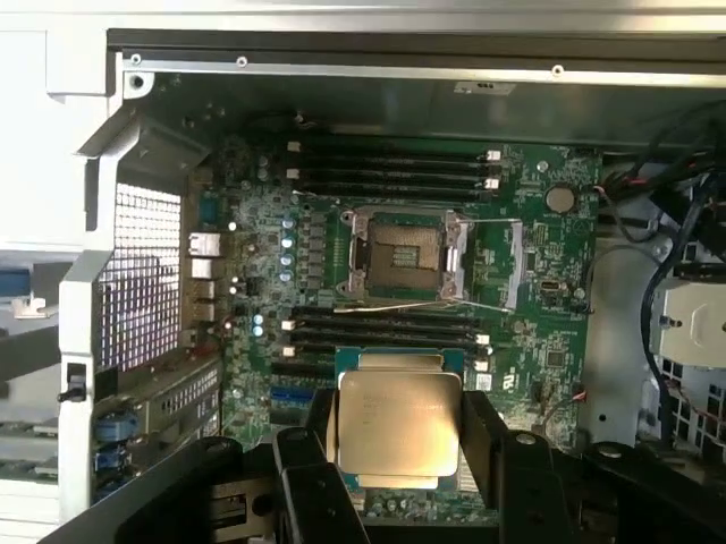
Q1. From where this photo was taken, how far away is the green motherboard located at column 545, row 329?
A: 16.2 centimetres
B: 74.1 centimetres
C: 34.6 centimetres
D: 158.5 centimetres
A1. C

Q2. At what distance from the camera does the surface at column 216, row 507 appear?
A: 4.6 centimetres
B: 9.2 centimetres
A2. B

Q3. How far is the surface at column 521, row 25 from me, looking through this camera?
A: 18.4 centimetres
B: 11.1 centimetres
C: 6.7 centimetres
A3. A

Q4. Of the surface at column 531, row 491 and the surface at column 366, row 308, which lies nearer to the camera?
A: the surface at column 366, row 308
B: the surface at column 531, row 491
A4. B

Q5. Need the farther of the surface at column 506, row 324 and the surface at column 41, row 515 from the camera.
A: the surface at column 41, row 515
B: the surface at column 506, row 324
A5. A

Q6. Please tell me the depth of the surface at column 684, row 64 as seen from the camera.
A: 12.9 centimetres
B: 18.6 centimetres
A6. B

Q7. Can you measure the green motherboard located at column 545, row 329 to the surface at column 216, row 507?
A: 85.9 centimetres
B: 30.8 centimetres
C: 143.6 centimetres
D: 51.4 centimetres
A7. B

